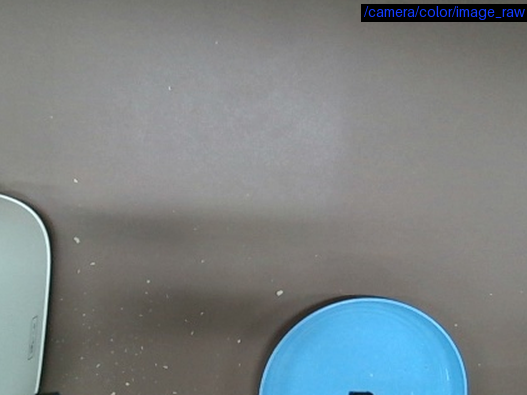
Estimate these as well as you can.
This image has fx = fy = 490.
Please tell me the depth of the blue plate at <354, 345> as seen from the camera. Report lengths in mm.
465

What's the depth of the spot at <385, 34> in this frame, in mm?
453

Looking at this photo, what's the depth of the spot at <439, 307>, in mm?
476

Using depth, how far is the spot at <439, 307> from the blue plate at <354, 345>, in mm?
92

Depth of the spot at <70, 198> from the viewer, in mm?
437

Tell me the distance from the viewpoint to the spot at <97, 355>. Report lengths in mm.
450

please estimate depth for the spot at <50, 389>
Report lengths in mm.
448

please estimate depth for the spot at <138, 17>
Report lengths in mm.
431

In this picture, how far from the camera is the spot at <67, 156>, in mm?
434

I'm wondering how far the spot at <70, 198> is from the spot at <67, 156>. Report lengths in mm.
38

